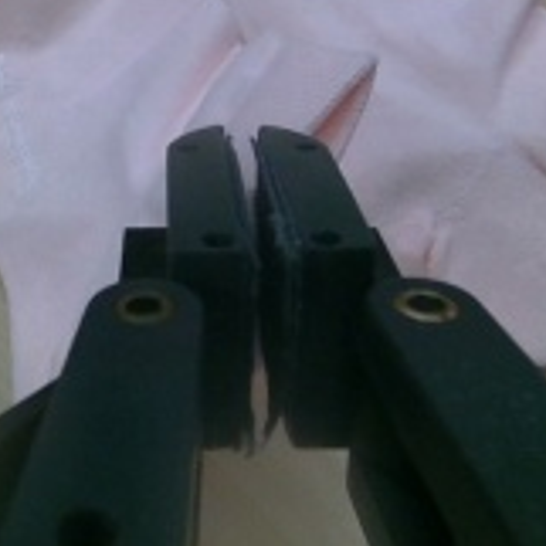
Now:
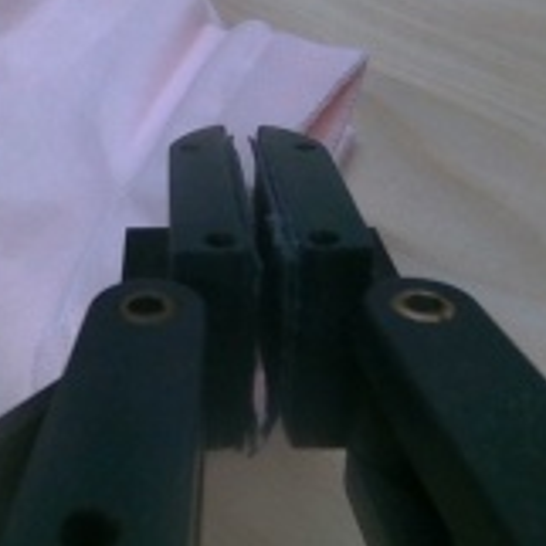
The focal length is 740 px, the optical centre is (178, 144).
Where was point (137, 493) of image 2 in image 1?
on the gripper
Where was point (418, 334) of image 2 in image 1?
on the gripper
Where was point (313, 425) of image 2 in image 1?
on the gripper
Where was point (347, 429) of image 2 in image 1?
on the gripper
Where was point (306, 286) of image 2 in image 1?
on the gripper
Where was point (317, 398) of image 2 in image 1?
on the gripper
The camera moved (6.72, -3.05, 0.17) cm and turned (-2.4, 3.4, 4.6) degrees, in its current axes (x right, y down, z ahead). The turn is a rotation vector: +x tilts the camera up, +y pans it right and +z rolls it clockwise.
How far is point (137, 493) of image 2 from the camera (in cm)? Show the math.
Same point in image 1: it moves with the camera, so can't triangulate
Estimated depth ≈ 5.0 cm
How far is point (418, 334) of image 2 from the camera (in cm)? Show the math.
Same point in image 1: it moves with the camera, so can't triangulate
Estimated depth ≈ 6.6 cm
